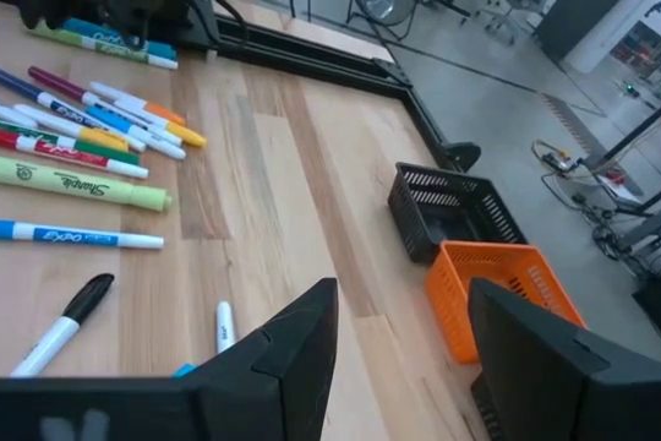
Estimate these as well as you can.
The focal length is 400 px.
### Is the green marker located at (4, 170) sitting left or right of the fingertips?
left

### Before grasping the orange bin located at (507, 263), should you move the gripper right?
yes

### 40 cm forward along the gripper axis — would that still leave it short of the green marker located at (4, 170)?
no

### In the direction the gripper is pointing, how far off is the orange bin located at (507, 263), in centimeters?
32.1 cm

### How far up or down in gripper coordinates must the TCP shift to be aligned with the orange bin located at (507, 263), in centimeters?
down: 15.3 cm

